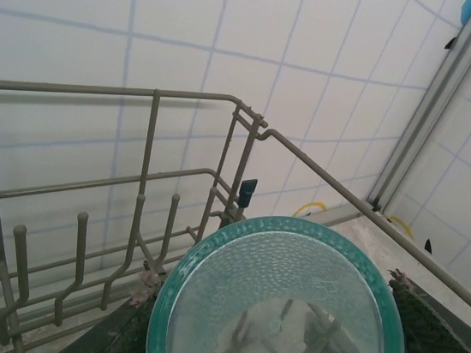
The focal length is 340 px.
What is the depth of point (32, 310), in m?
0.229
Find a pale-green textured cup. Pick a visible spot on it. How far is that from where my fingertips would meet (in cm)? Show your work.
Where the fingertips would meet: pixel (277, 298), depth: about 9.6 cm
Pale-green textured cup: pixel (259, 263), depth: about 8.1 cm
Forward = object depth - fingertip depth = 8.1 - 9.6 = -1.5 cm
Right of the fingertips: about -0.4 cm
Down from the fingertips: about -1.4 cm
Total distance = sqrt(forward^2 + right^2 + down^2) = sqrt((-1.5)^2 + (-0.4)^2 + (-1.4)^2) = 2.1 cm
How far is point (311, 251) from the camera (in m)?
0.081
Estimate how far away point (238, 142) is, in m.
0.327
